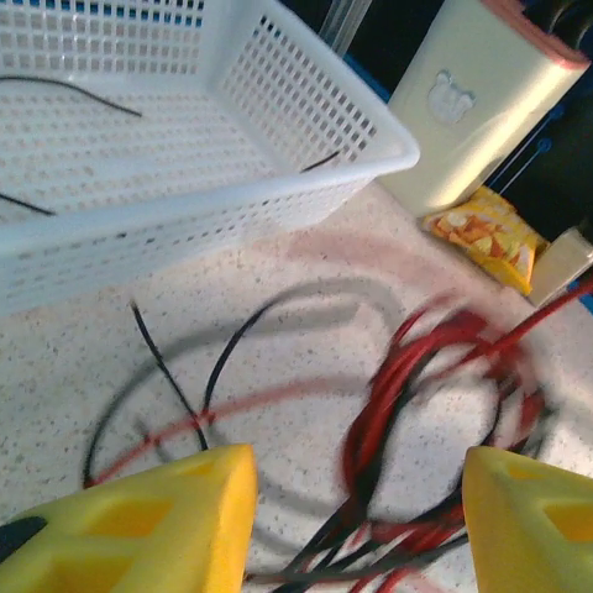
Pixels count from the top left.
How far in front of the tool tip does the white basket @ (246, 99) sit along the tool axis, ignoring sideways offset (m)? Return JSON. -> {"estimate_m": 0.424}
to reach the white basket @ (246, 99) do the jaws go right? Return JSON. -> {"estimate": false}
